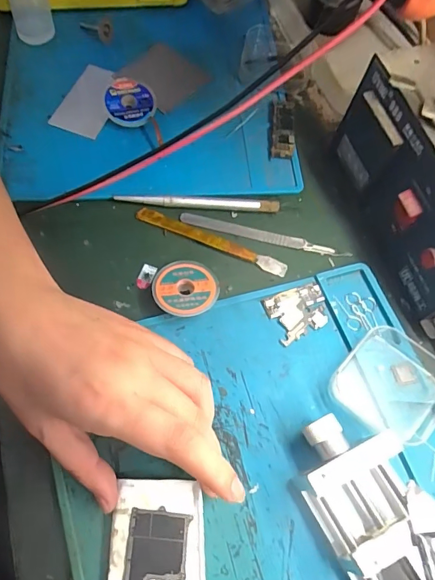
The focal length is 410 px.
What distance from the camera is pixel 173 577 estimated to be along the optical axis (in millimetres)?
208

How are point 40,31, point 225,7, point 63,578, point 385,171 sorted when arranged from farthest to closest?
1. point 225,7
2. point 40,31
3. point 385,171
4. point 63,578

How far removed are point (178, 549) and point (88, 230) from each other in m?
0.230

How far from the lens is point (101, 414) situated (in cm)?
18.3

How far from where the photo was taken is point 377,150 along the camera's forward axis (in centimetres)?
30.6

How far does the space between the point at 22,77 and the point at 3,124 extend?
55mm

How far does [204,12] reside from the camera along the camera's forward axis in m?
0.438

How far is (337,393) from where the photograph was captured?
10.72 inches

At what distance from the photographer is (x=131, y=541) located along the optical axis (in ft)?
0.695

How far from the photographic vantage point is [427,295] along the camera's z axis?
294 mm

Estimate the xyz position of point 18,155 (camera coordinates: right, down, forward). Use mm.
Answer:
(-165, -108, 335)

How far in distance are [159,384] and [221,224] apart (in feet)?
0.528

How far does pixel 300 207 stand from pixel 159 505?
244 millimetres

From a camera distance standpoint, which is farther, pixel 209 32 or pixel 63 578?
pixel 209 32

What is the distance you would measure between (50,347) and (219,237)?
0.166 m

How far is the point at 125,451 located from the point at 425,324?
0.219 m

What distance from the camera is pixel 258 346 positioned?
0.940ft

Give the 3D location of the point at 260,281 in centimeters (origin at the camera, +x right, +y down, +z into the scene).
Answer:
(2.9, -0.4, 31.1)

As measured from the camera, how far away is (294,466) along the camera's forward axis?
0.818ft

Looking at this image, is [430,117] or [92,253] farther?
[92,253]

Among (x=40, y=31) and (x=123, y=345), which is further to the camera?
(x=40, y=31)

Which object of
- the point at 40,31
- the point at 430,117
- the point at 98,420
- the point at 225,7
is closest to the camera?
the point at 98,420

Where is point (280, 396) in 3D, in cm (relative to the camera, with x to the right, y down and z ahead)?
(3.9, 7.2, 27.1)
